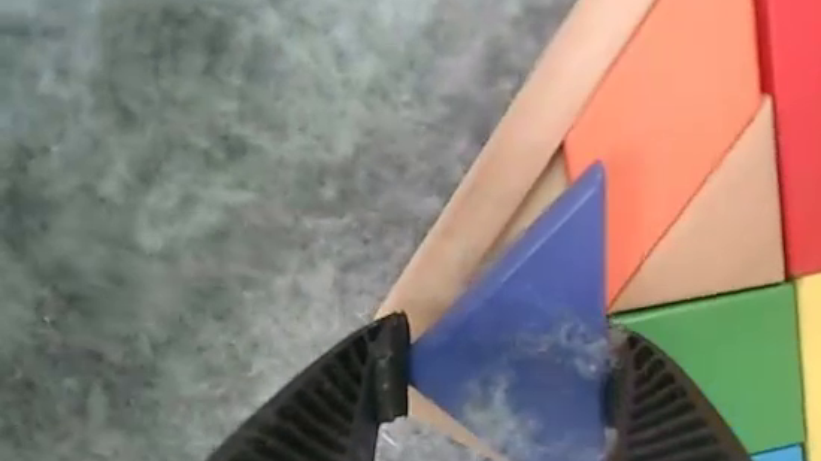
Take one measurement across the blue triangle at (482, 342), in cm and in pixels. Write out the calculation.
True size ≈ 3.3 cm
Edge pixels: (416, 341), (604, 346)
Apparent size = √((604 − 416)² + (346 − 341)²) = 188 px
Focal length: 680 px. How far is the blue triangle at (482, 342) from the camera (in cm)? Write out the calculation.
Distance from the camera = focal length × true size / apparent size = 680 × 3.3 / 188 = 11.9 cm
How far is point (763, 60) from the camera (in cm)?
12.0
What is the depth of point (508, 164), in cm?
12.7
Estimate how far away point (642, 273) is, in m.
0.129
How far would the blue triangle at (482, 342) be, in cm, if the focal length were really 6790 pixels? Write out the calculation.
Distance from the camera = focal length × true size / apparent size = 6790 × 3.3 / 188 = 119.2 cm
